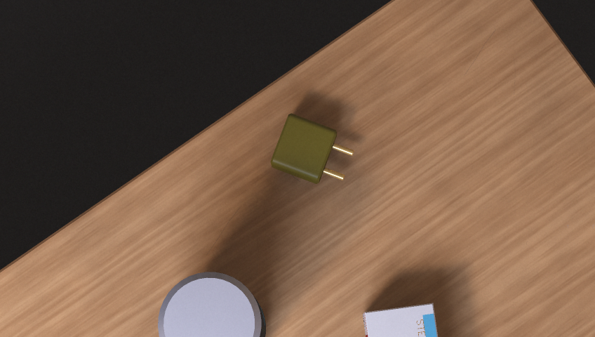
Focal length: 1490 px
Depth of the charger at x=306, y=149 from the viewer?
about 105.4 centimetres

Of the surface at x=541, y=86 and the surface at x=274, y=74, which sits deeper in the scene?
the surface at x=274, y=74

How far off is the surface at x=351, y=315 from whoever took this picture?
about 106.3 centimetres

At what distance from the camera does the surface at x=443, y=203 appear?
about 107.4 centimetres

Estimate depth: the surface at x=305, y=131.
about 105.6 centimetres

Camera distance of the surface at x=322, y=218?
about 107.3 centimetres

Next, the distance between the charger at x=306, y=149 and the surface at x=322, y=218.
about 5.4 centimetres

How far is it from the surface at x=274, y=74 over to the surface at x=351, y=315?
about 93.7 centimetres

